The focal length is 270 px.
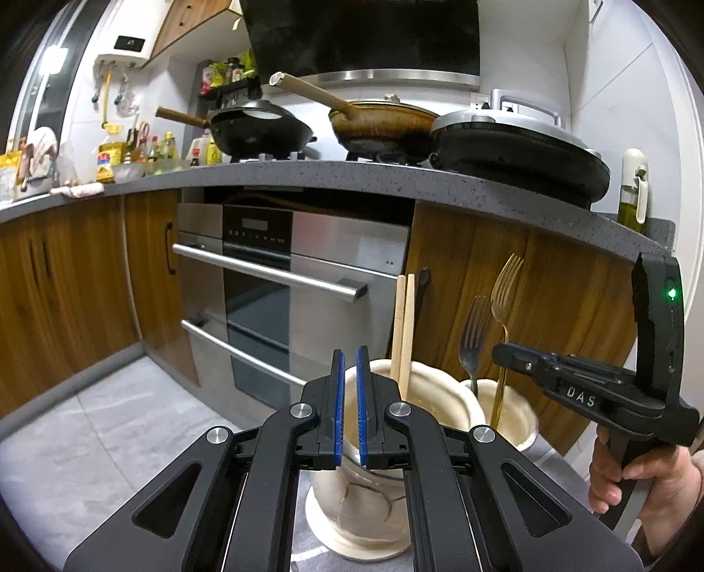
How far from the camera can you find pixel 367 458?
2.62 inches

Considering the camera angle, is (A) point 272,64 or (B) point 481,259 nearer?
(B) point 481,259

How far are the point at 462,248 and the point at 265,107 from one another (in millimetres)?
728

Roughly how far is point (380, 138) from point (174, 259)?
0.629 meters

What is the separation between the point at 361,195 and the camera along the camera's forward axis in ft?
1.476

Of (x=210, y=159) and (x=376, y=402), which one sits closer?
(x=376, y=402)

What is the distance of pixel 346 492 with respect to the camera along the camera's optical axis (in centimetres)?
10.7

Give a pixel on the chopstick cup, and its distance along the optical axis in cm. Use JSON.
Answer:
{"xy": [439, 396], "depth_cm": 14.8}

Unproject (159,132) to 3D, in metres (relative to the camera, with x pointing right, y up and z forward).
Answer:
(-0.991, 0.811, 0.945)

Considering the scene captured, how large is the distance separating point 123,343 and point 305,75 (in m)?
1.366

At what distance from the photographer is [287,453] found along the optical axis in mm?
63

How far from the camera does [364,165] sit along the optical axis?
35.1 centimetres

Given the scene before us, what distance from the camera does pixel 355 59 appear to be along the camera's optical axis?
719 millimetres

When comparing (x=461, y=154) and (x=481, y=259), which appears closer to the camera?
(x=461, y=154)

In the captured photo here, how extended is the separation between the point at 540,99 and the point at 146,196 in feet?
4.452

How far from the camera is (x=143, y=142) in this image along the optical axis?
90.7 cm

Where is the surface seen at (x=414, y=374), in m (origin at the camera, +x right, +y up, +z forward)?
(0.038, -0.051, 0.157)

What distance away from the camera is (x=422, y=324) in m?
0.416
